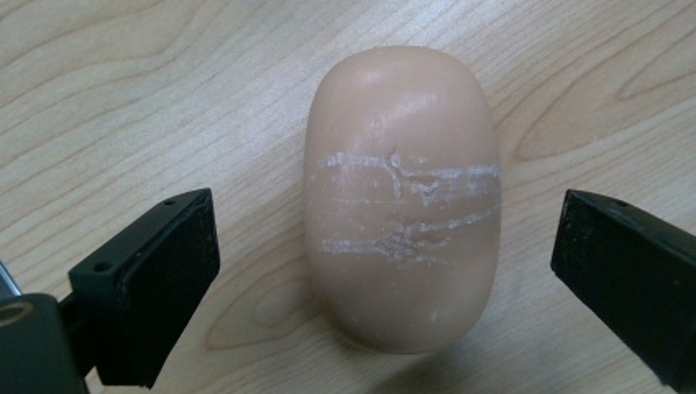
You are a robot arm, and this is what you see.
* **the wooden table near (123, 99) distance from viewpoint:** 121 millimeters
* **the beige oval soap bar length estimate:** 90 millimeters
